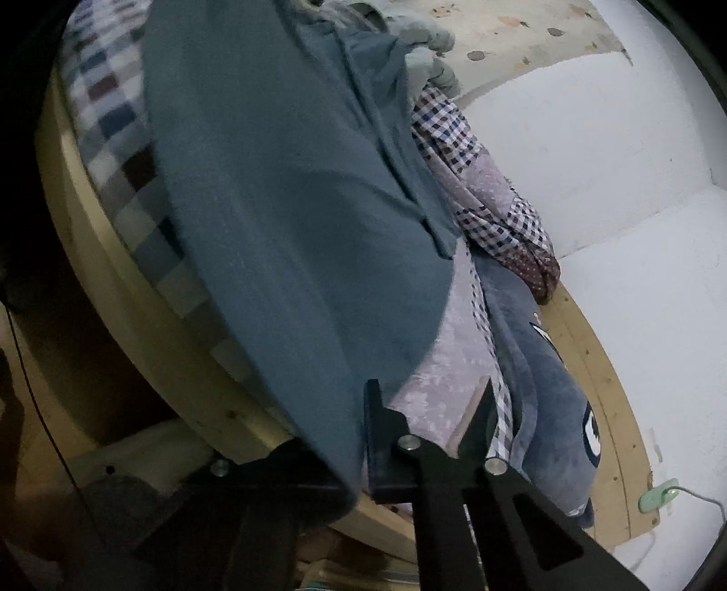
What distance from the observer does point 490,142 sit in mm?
1131

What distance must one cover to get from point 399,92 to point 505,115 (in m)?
1.053

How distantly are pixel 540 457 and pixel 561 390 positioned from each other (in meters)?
0.152

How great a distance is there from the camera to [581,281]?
108.8cm

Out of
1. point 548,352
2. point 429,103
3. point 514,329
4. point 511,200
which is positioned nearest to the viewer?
point 548,352

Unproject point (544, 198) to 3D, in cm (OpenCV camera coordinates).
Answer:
(102.3, -64.3, 120.0)

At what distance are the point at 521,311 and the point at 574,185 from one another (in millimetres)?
1069

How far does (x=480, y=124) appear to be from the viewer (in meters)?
1.095

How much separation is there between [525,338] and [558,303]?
0.672 m

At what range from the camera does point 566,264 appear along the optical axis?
1268mm

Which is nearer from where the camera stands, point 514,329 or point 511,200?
point 514,329

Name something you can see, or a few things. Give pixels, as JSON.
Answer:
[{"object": "checkered bed cover", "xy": [108, 122]}, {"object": "blue garment", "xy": [296, 218]}]

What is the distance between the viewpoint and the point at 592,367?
697mm

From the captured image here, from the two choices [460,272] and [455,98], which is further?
[455,98]

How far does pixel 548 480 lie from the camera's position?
329 millimetres

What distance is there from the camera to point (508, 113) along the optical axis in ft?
3.321

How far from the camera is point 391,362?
0.629ft

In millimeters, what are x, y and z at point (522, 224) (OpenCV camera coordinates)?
(642, -357, 921)
